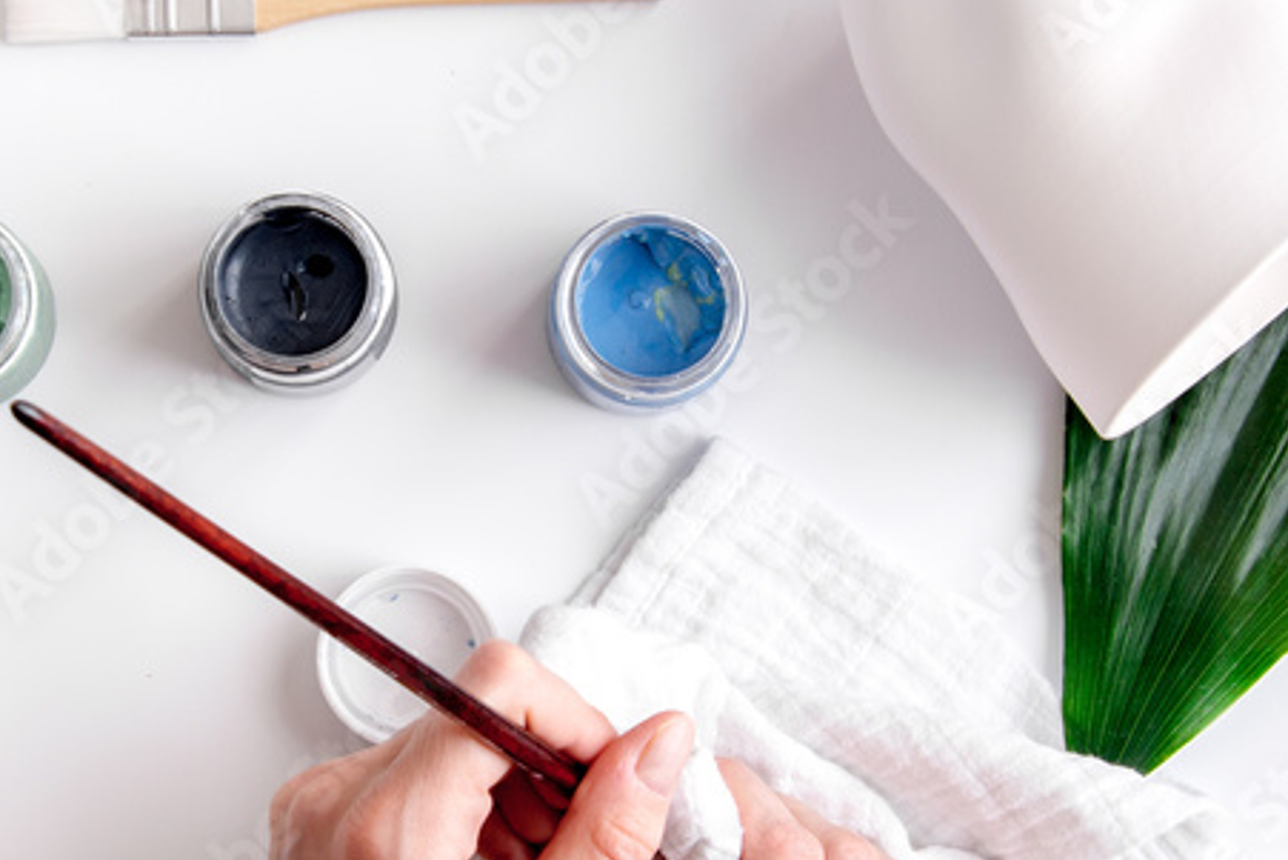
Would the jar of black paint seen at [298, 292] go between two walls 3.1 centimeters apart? No
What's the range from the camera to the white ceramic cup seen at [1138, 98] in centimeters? 43.1 centimeters
